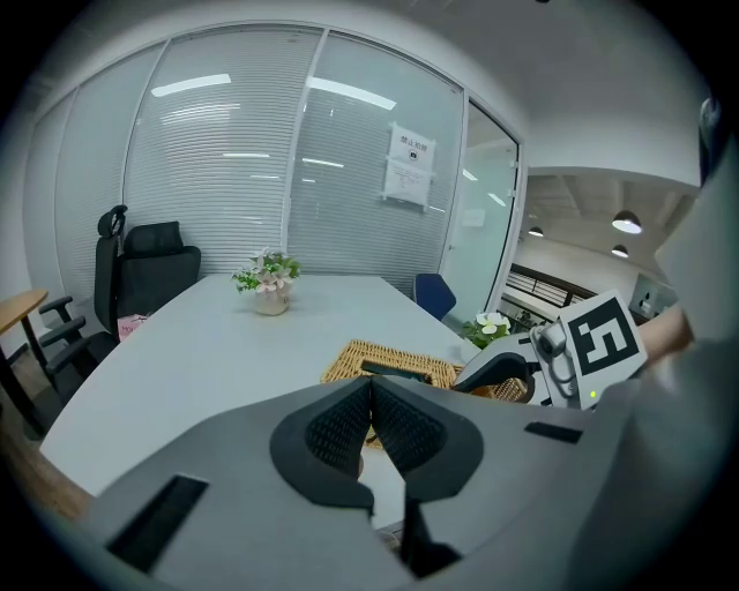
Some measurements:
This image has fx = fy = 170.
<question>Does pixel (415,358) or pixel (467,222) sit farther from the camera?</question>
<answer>Out of pixel (415,358) and pixel (467,222), the one further from the camera is pixel (467,222).</answer>
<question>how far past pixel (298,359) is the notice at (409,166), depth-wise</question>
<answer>The depth of the notice at (409,166) minus the depth of pixel (298,359) comes out to 576 mm.</answer>
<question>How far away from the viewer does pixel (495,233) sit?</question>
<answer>In this image, the depth of pixel (495,233) is roughly 1622 mm.</answer>
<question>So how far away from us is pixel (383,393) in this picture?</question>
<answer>From the lens, pixel (383,393) is about 92 mm away.</answer>
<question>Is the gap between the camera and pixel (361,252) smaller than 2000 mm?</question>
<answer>Yes</answer>
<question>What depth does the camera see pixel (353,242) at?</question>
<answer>Pixel (353,242) has a depth from the camera of 1009 mm.</answer>
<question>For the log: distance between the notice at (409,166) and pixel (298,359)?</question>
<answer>The real-world distance between the notice at (409,166) and pixel (298,359) is approximately 1165 mm.</answer>
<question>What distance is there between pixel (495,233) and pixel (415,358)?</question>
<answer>Pixel (415,358) lies at a distance from pixel (495,233) of about 2045 mm.</answer>
